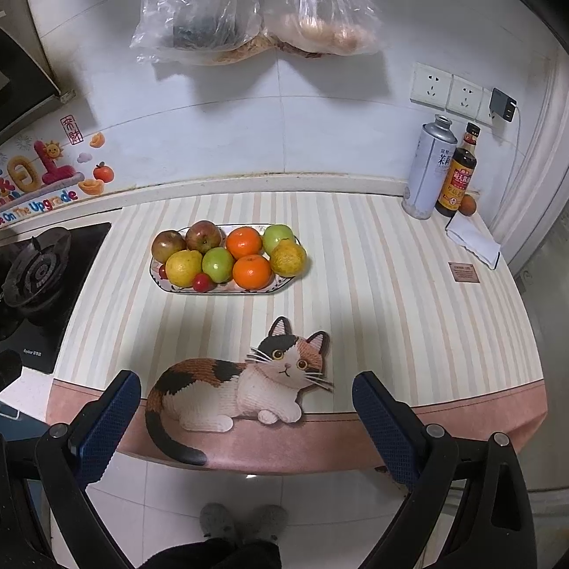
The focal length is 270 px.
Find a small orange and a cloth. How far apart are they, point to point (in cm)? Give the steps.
Small orange: at (251, 271), depth ≈ 41.8 cm
Cloth: at (462, 232), depth ≈ 45.9 cm
Offset across the image ≈ 50.1 cm
Depth offset = 45.9 - 41.8 = 4.1 cm
Total distance = √(offset across the image² + depth offset²) = √(50.1² + 4.1²) = 50.3 cm
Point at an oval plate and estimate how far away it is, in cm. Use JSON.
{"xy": [229, 287], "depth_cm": 46.3}
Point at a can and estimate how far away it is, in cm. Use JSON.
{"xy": [438, 141], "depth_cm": 34.8}
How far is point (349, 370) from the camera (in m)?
0.373
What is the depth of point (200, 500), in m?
0.900
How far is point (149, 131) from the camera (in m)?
0.484
